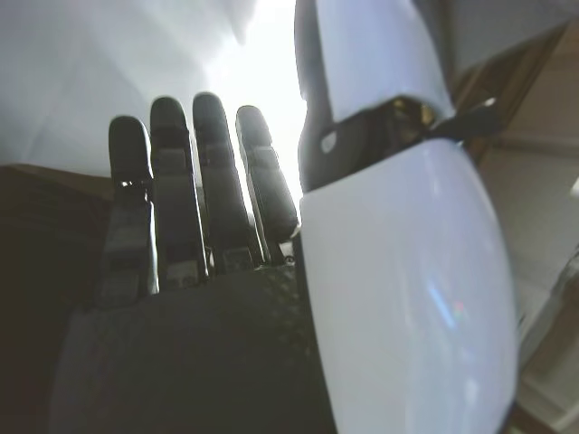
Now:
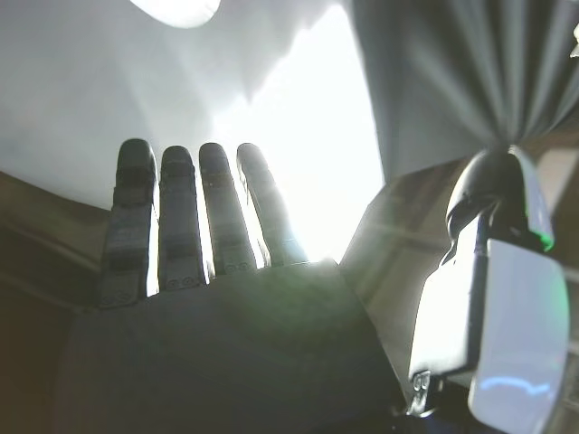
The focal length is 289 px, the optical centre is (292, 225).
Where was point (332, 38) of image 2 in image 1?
out of view
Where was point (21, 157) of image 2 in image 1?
[66, 162]
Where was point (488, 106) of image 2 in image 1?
out of view
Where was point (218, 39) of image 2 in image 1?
out of view
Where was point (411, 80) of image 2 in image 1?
out of view
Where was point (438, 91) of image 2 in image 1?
out of view
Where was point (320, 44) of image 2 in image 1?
out of view
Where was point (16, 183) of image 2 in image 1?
[71, 182]
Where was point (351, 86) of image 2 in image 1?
out of view
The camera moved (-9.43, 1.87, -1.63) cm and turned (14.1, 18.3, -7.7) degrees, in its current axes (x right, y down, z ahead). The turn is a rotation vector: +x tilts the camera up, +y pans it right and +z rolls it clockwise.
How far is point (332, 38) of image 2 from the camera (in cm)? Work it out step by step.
In image 1: out of view, so can't triangulate
Estimated depth: about 44.2 cm
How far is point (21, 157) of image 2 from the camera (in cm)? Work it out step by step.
In image 1: (66, 162)
Lens distortion: too large to triangulate
Estimated depth: about 26.0 cm
